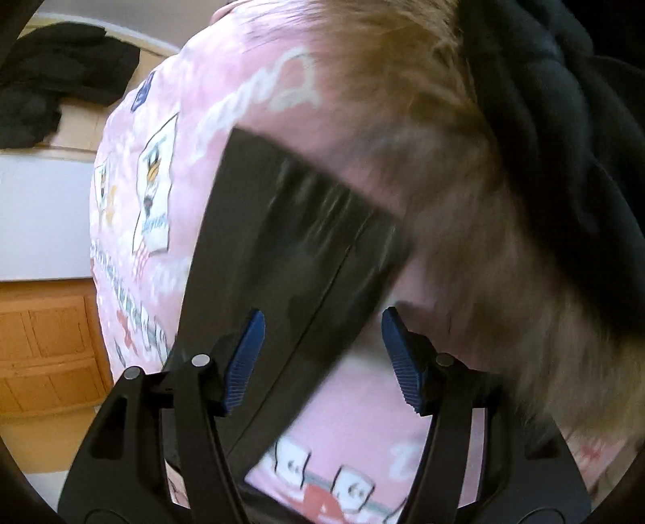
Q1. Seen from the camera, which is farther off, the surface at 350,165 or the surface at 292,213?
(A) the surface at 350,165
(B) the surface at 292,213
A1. (B) the surface at 292,213

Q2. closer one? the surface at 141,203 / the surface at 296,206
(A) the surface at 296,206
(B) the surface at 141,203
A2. (A) the surface at 296,206

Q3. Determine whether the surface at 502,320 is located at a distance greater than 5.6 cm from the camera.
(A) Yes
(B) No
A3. (A) Yes

